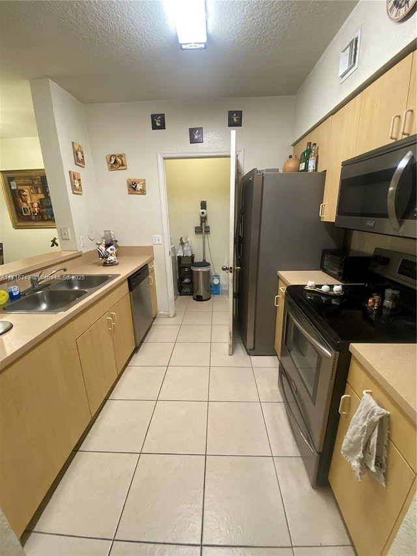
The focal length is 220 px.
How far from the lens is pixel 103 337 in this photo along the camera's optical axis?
162cm

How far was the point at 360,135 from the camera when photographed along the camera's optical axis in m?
1.24

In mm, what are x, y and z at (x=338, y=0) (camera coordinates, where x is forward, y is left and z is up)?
(1244, -739, 1575)

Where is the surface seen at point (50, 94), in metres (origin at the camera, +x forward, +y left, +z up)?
(1.93, 1.39, 1.61)

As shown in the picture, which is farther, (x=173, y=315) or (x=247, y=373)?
(x=173, y=315)

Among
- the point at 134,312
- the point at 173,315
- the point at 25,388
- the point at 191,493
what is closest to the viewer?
the point at 25,388

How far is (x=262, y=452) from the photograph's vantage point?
1329 mm

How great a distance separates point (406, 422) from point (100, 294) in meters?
1.66

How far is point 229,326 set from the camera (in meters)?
2.12

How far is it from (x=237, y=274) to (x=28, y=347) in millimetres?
2045

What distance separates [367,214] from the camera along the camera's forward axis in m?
1.13

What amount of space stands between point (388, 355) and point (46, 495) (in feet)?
5.78

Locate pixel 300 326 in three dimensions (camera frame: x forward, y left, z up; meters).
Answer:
(1.25, -0.53, -0.27)

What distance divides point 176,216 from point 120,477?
11.1 feet

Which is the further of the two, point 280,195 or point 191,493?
point 280,195

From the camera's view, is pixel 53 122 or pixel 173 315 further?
pixel 173 315

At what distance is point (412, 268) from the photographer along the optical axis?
1185 millimetres

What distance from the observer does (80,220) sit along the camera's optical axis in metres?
2.33

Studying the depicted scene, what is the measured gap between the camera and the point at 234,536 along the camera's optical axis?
992 mm

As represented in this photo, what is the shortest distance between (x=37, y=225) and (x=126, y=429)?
11.9ft

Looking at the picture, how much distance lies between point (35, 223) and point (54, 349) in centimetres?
344

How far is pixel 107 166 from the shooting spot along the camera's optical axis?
2.58 metres

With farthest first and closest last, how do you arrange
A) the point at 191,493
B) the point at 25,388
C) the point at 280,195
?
the point at 280,195 > the point at 191,493 > the point at 25,388
